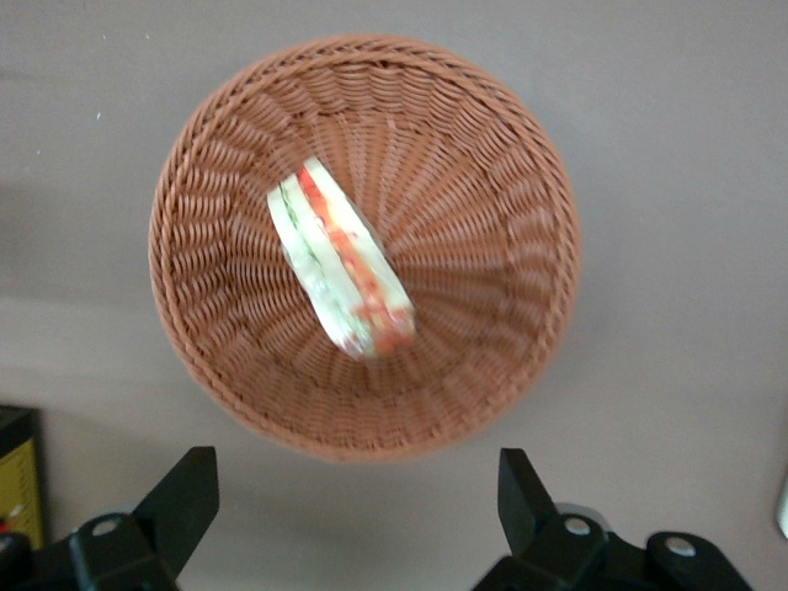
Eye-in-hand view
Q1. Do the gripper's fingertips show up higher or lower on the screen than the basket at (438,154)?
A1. The gripper's fingertips are lower in the shot.

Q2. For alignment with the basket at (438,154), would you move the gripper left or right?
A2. Compared with the jaws, the basket at (438,154) is off to the right.

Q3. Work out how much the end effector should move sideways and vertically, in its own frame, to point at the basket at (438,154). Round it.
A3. In gripper coordinates, pointing the fingers straight at the basket at (438,154) calls for a shift of 4cm to the right and 13cm up.

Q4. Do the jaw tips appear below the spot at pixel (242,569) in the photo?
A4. No.

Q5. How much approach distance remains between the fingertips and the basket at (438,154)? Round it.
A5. Moving straight along its axis, the tool tip reaches the level of the basket at (438,154) after 21cm.

